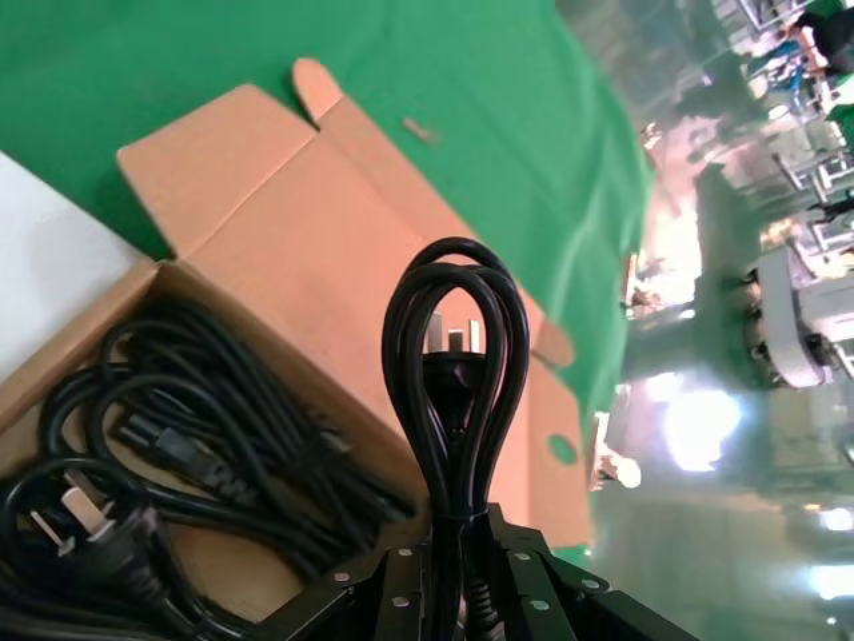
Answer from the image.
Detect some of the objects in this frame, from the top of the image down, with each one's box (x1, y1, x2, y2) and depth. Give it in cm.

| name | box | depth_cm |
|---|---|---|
| brown cardboard box | [0, 60, 588, 617] | 27.4 |
| white board | [0, 154, 140, 382] | 22.5 |

